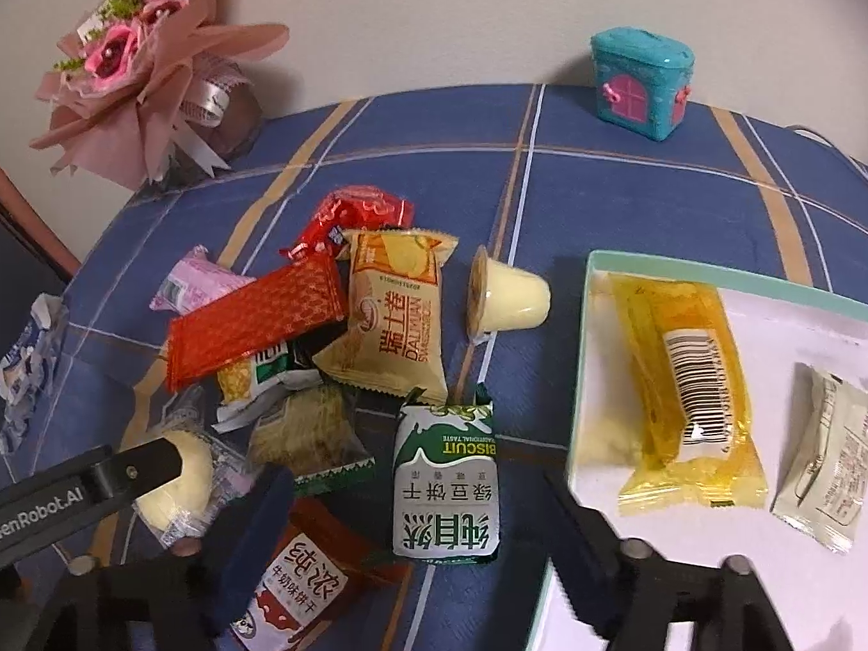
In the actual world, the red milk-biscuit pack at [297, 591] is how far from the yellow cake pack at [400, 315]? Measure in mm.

about 132 millimetres

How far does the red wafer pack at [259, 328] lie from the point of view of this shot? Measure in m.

about 0.204 metres

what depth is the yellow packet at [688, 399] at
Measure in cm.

about 11.2 centimetres

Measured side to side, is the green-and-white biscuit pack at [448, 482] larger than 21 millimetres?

yes

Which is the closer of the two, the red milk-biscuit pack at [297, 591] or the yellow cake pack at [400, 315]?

the red milk-biscuit pack

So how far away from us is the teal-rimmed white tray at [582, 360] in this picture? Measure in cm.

about 15.0 centimetres

